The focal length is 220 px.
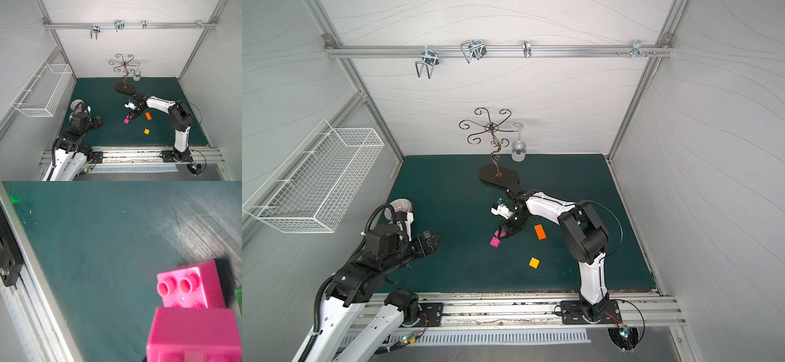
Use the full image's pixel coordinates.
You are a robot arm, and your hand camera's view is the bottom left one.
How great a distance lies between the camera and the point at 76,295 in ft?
0.815

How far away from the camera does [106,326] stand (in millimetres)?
217

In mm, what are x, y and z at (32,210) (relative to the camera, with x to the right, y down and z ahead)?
(-98, -68, 285)

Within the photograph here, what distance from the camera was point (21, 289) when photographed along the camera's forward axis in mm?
353

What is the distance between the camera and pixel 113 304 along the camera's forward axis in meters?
0.204

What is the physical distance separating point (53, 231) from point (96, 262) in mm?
75

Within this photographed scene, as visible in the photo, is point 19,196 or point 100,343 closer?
point 100,343

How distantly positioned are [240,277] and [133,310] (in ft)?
0.318

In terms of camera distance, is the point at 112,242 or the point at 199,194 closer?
the point at 199,194

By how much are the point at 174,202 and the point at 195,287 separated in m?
0.056

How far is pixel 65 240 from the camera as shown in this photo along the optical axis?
9.54 inches

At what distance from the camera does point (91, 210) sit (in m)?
0.202

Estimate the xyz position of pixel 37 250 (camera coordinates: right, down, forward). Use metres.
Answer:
(-0.094, -0.026, 0.294)

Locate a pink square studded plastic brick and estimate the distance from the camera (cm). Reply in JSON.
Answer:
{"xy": [193, 337], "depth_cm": 7.3}

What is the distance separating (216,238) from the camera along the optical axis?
0.117m

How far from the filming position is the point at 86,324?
24.4 cm

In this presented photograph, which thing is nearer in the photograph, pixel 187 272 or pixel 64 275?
pixel 187 272

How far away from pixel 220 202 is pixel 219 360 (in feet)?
0.266
